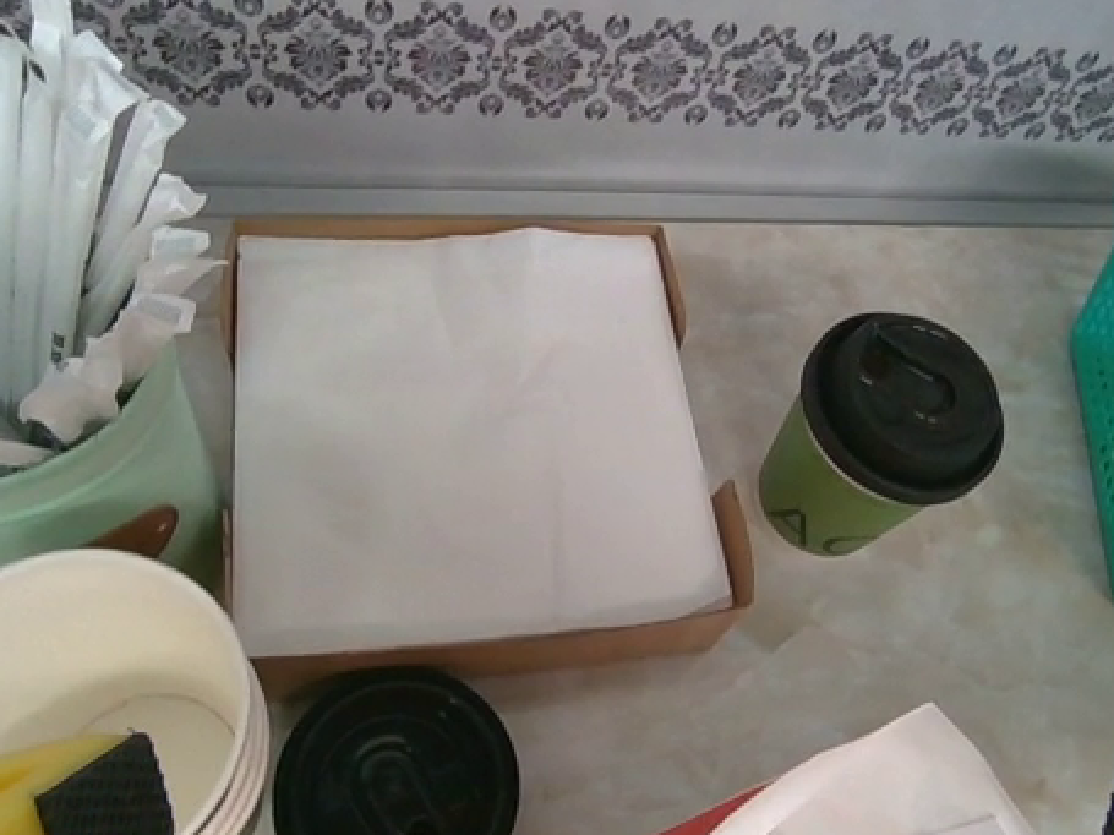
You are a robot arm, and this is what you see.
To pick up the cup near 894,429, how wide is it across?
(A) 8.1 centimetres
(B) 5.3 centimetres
A
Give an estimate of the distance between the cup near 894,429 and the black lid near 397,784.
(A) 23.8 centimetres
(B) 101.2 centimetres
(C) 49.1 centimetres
A
